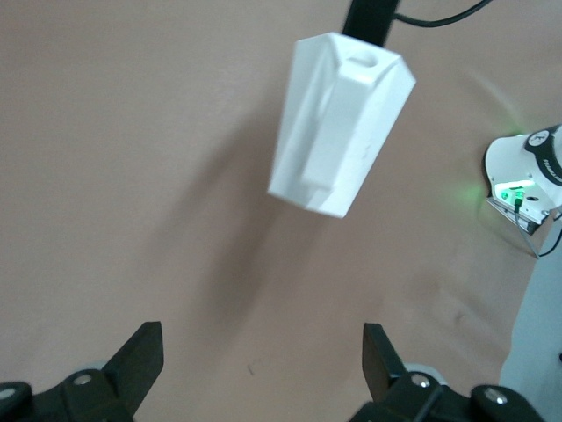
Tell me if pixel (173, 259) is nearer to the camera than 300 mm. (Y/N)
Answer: N
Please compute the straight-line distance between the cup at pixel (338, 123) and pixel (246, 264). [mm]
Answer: 385 mm
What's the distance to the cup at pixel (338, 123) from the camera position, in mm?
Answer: 244 mm
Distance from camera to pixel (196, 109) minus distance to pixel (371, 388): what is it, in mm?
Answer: 449 mm
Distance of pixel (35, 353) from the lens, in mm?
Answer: 474 mm
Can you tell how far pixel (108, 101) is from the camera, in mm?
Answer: 539 mm
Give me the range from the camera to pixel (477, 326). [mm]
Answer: 733 mm
